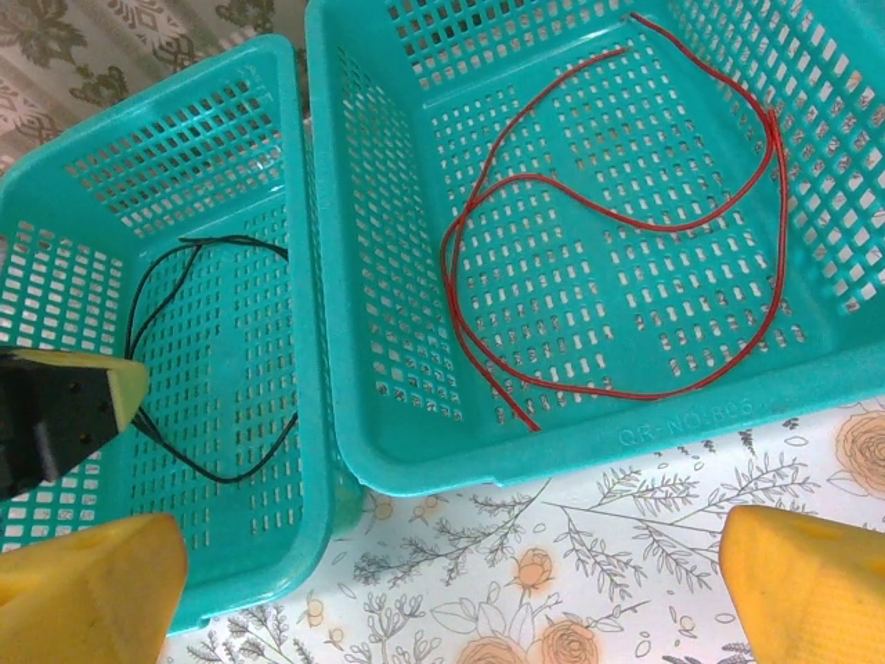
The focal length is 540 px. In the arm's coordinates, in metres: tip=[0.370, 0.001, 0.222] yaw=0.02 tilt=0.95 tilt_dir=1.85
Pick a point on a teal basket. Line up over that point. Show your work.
Teal basket: at (201, 155)
Going straight down, the gripper lands at: (593, 576)
Offset right in the picture ≈ -0.249 m
Offset up in the picture ≈ 0.305 m
Picture right, in the arm's axes = (cos(yaw), sin(yaw)) = (cos(0.02), sin(0.02)) = (1.000, 0.020)
Picture up, in the arm's axes = (-sin(yaw), cos(yaw)) = (-0.020, 1.000)
Move = offset right × picture right + offset up × picture up = -0.249 × (1.000, 0.020) + 0.305 × (-0.020, 1.000) = (-0.255, 0.300) m
Target = tip + move = (0.370, 0.001) + (-0.255, 0.300) = (0.115, 0.301) m
Length of the move = √((-0.255)² + 0.300²) = 0.394 m
Already lined up (within 0.02 m)? 0.394 ≥ 0.02, so no
